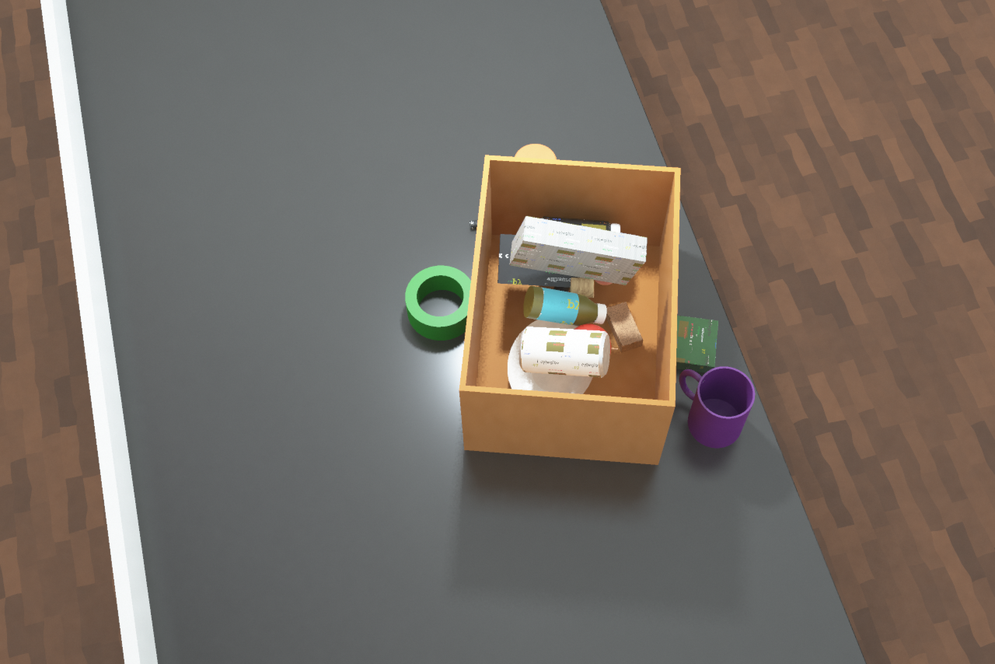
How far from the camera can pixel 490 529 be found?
1.861m

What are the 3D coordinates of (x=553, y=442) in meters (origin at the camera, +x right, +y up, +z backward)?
(0.083, -0.165, -1.862)

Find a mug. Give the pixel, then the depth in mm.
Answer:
(721,400), 1951 mm

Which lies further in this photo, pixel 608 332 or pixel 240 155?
pixel 240 155

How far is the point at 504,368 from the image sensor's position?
1.982 m

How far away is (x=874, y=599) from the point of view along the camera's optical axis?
2487 mm

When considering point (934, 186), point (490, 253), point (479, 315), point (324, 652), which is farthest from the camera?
point (934, 186)

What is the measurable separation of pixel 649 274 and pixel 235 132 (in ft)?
2.547

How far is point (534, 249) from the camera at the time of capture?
1.794m

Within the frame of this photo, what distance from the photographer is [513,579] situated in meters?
1.826

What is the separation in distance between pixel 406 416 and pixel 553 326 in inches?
10.67

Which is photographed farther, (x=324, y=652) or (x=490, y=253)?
(x=490, y=253)

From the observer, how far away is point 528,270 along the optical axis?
1909 millimetres

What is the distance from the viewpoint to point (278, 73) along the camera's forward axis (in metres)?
2.265

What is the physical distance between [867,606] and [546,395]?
111.3 centimetres

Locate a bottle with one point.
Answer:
(562, 307)

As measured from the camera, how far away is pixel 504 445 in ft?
6.208

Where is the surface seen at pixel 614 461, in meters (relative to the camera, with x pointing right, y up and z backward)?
(0.180, -0.199, -1.910)

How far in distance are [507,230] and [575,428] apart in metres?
0.425
